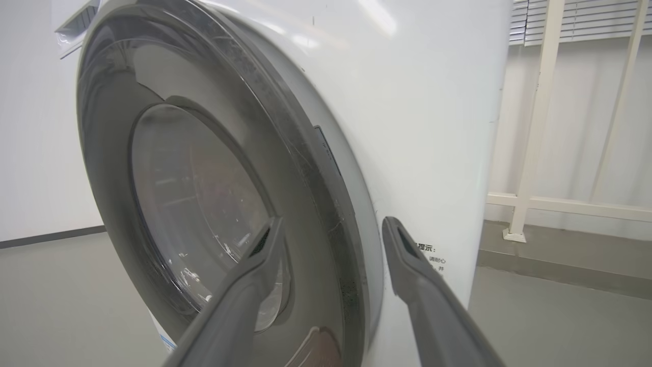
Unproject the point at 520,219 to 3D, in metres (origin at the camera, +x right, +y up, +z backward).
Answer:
(0.721, -0.055, -0.906)

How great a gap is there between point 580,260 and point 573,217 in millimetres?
198

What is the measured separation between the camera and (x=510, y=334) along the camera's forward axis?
660 mm

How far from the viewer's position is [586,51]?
680 mm

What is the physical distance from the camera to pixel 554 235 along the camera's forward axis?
3.018 ft

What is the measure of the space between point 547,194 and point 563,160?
14.1 centimetres

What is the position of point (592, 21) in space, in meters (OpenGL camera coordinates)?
(0.748, 0.516, -0.636)

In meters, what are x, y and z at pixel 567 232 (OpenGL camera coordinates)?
(0.949, -0.108, -0.945)

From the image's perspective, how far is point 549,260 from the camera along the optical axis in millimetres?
811

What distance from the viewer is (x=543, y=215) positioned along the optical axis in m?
0.95

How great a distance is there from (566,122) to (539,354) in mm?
689

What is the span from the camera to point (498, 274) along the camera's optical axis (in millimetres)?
891

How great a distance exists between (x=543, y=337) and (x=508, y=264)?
28.7 centimetres

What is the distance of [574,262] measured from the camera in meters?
0.78

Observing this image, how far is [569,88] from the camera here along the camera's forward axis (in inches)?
28.01

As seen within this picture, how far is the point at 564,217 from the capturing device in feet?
2.98
